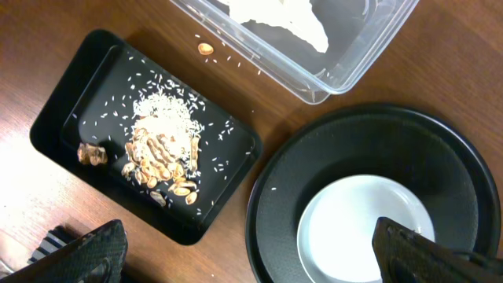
What advance is still needed to bring the fingertips level with the black tray at (102, 67)?
A: 30.4 centimeters B: 8.2 centimeters C: 15.8 centimeters D: 4.3 centimeters

A

For alignment with the black tray at (102, 67), is a rightward move of the end effector required?
A: Yes B: No

B

